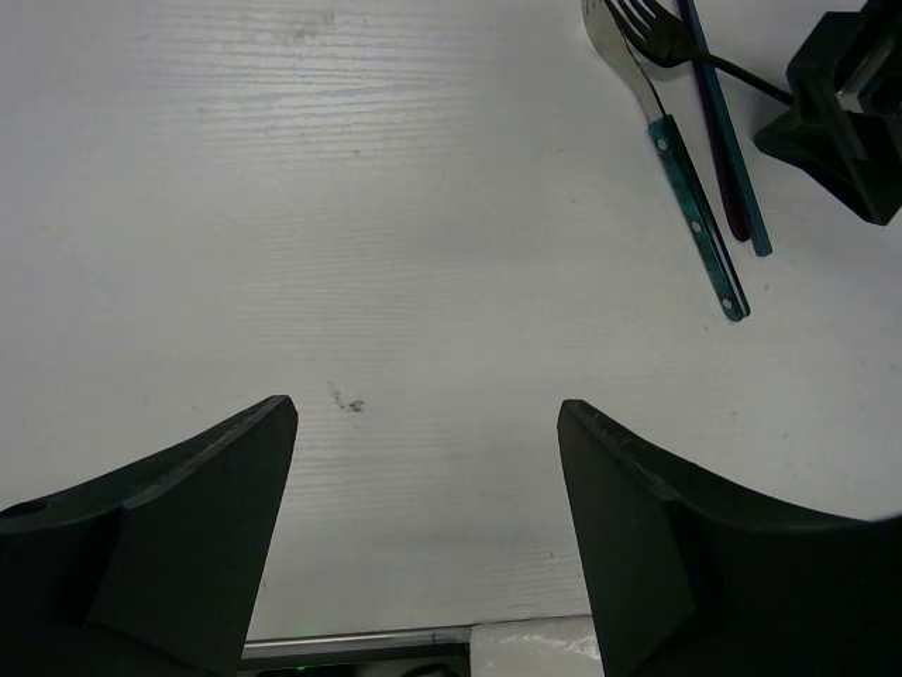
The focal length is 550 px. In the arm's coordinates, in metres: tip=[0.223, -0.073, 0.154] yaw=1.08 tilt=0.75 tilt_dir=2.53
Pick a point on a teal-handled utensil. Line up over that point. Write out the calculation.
Teal-handled utensil: pixel (692, 212)
Going straight down, the gripper lands at: (407, 341)
Gap right in the picture: about 0.148 m
Gap up in the picture: about 0.068 m
Picture right, in the arm's axes = (cos(yaw), sin(yaw)) = (cos(1.08), sin(1.08)) = (0.471, 0.882)
Picture up, in the arm's axes = (-sin(yaw), cos(yaw)) = (-0.882, 0.471)
Move = gap right * picture right + gap up * picture up = 0.148 * (0.471, 0.882) + 0.068 * (-0.882, 0.471) = (0.010, 0.163) m
New position = tip + move = (0.223, -0.073) + (0.010, 0.163) = (0.233, 0.090) m
Length of the move = sqrt(0.010^2 + 0.163^2) = 0.163 m
Lined up before the move (within 0.02 m)? 0.163 >= 0.02, so no
